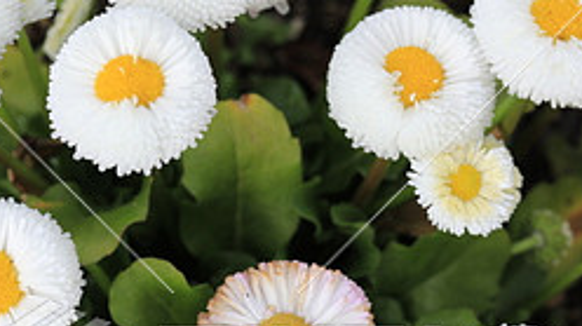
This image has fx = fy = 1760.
**Question:** The green leaf at (242, 181) — depth?
**Answer:** 35.7 centimetres.

**Question:** What does the green leaf at (242, 181) measure across?
**Answer:** 3.2 centimetres.

